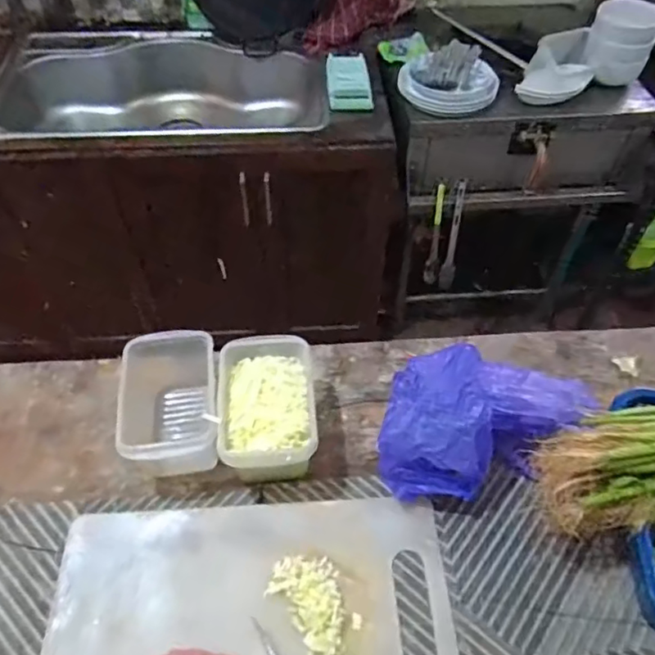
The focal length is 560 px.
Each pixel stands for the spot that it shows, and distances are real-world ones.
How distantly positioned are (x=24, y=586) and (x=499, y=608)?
0.489 meters

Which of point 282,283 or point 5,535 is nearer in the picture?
point 5,535

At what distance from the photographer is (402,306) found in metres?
1.810

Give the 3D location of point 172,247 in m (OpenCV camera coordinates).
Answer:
(-0.410, -0.211, 1.479)

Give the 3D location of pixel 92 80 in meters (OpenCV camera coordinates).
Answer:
(-0.675, -0.708, 1.607)

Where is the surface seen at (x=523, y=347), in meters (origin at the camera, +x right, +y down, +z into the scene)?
(0.275, 0.028, 0.785)

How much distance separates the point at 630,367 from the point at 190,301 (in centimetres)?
113.1

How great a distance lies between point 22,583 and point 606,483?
59.3 cm

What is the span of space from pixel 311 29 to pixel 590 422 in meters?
1.362

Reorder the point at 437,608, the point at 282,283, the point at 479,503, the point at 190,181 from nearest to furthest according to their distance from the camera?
the point at 437,608, the point at 479,503, the point at 190,181, the point at 282,283

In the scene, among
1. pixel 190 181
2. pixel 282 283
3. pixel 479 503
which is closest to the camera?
pixel 479 503

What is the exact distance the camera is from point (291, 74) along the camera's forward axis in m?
1.601

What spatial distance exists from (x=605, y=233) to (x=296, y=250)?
33.26 inches

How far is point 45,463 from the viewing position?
26.90 inches

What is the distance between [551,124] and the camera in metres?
1.277

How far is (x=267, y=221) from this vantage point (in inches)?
56.82

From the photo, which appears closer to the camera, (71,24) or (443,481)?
(443,481)

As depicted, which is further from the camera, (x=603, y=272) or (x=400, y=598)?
(x=603, y=272)

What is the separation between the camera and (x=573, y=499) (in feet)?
1.718

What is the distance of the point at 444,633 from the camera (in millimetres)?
550

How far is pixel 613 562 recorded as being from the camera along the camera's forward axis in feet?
1.937

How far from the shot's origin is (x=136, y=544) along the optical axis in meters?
0.589

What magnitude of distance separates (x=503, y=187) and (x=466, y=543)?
0.989 metres
